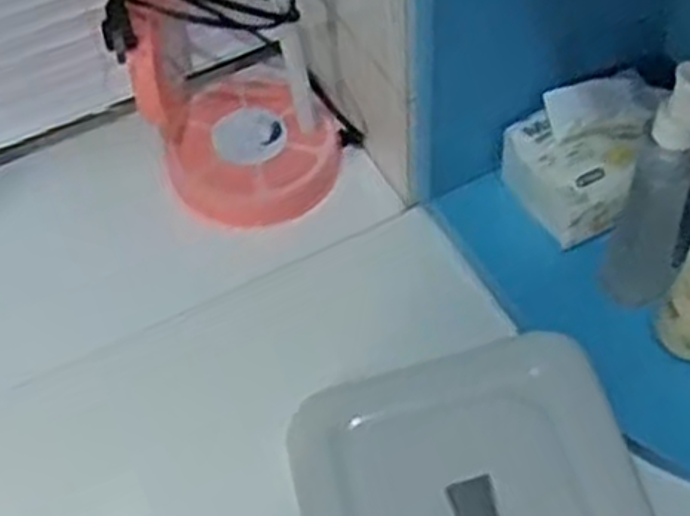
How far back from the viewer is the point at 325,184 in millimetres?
831

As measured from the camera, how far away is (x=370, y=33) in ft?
2.562

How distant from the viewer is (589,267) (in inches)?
28.87

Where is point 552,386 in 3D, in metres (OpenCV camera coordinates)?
(0.131, 0.081, 0.660)

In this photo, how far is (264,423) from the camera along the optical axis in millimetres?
693

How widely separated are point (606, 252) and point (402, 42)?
0.638ft

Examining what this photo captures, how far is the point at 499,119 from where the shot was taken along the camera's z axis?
2.584 ft

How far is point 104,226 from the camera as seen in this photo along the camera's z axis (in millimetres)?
806

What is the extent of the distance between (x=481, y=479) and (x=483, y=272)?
18.0cm

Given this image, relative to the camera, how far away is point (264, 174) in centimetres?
82.4

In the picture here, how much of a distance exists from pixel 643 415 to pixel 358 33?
0.345 metres

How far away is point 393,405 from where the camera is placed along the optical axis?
67.8 centimetres

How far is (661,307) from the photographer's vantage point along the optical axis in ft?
2.316

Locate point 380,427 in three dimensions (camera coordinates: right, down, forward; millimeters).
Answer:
(23, 108, 673)

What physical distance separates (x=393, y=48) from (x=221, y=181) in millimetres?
166

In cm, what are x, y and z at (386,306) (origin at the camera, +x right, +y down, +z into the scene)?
(3.0, 3.5, 75.8)

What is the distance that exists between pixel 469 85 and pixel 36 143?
0.340 metres
